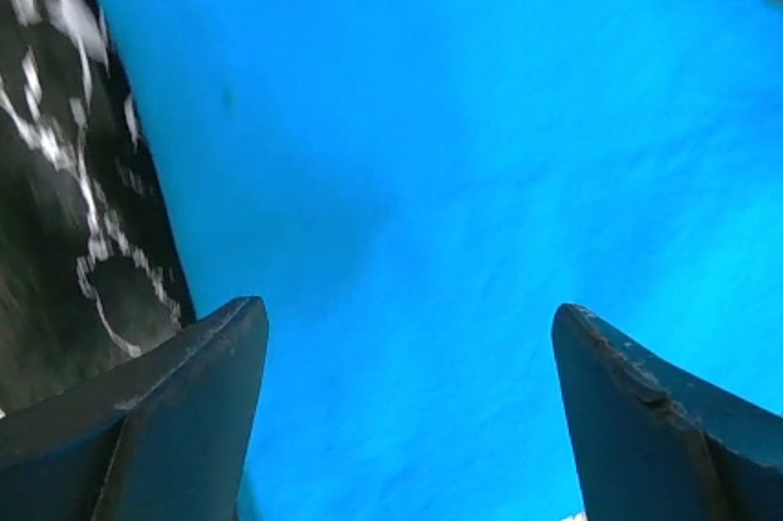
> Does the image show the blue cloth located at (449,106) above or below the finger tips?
above
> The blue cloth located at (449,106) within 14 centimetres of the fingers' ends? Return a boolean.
true
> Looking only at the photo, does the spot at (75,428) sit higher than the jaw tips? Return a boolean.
false
